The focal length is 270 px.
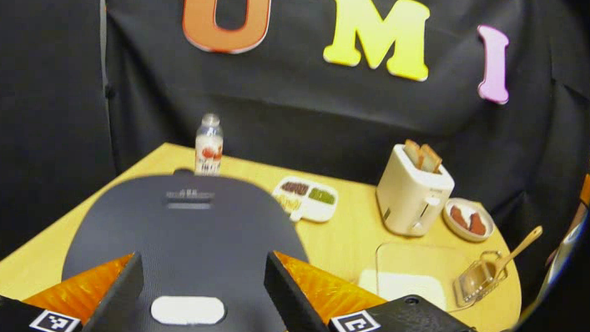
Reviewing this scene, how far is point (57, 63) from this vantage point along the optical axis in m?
0.49

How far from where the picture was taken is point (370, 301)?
99 mm

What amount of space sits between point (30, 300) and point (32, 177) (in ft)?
2.72

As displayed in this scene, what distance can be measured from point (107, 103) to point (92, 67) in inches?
6.59

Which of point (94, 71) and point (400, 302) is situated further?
point (94, 71)

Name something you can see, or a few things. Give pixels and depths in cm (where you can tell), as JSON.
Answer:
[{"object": "pale wooden table", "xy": [340, 243], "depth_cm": 51.9}, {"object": "toaster", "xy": [414, 193], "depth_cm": 52.1}, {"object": "dark rice cooker", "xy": [189, 243], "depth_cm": 21.4}, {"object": "wire chopstick holder", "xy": [479, 275]}]

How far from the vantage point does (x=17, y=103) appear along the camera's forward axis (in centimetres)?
40.7

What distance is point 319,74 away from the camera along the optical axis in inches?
28.60

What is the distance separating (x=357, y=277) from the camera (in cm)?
44.0

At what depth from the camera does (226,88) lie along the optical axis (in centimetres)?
72.3

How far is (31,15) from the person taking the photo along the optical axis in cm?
32.7

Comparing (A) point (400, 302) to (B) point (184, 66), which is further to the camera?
(B) point (184, 66)

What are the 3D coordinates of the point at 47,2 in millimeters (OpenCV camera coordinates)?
(-640, -529, 355)

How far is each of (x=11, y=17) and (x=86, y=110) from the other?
1.484 ft

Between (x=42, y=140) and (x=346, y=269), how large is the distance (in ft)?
2.93

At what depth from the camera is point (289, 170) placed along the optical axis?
74.5 cm

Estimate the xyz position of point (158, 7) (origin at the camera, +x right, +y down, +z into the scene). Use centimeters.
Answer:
(-37.9, -55.7, 60.3)

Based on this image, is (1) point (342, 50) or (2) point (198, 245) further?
(1) point (342, 50)
